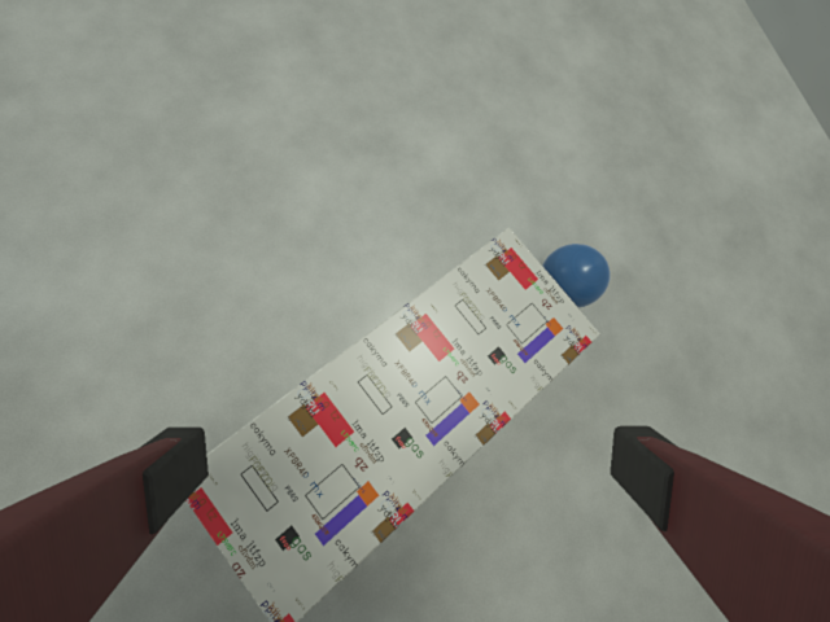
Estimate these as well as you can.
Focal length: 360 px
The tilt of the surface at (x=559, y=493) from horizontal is 0 deg.
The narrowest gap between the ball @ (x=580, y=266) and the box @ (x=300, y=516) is 1.3 centimeters.
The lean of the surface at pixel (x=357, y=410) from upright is 90 deg.
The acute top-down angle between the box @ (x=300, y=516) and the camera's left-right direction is 39 deg.
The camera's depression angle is 74 deg.
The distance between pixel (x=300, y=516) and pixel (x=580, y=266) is 20.1 centimeters.
